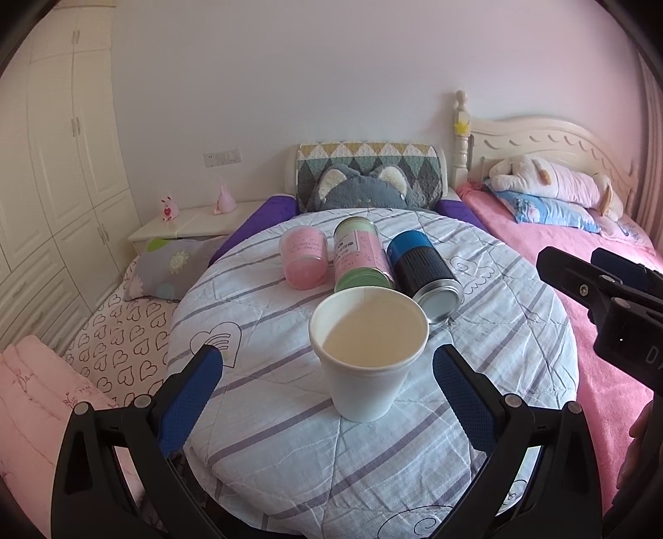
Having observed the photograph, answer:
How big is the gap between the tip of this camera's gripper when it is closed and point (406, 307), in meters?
0.068

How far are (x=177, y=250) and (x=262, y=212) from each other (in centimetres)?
48.1

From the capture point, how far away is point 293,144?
48.41 inches

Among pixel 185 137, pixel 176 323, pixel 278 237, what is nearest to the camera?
pixel 176 323

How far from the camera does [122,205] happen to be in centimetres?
145.1

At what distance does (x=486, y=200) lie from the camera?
999 mm

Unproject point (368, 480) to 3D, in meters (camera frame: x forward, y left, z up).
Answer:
(0.136, -0.030, -0.148)

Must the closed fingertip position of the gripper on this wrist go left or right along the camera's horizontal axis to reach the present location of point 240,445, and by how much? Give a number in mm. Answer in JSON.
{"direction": "left", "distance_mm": 69}

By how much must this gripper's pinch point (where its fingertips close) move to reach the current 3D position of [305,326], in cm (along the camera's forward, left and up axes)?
(14.4, 2.2, -2.4)

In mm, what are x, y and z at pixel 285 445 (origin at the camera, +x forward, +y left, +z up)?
(166, 32, -135)

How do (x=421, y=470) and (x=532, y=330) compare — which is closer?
(x=421, y=470)

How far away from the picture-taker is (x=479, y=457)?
13.1 cm

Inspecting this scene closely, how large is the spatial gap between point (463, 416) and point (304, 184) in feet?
3.802

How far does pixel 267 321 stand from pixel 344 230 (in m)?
0.155

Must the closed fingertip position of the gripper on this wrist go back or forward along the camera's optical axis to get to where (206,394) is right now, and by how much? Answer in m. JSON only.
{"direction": "back", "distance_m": 0.043}

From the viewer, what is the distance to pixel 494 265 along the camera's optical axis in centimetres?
34.2

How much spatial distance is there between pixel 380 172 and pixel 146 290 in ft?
3.931

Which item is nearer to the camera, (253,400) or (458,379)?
(458,379)

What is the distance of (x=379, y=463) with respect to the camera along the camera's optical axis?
0.147 m

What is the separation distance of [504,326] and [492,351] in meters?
0.047

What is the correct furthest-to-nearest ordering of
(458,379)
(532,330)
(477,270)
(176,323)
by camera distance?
1. (477,270)
2. (176,323)
3. (532,330)
4. (458,379)

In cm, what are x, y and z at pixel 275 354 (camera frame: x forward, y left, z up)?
(24.4, 5.0, -8.2)

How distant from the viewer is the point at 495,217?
86.0 centimetres

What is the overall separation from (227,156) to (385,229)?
4.101 feet

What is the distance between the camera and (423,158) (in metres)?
1.021

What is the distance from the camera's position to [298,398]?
203 millimetres

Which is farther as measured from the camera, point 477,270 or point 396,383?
point 477,270
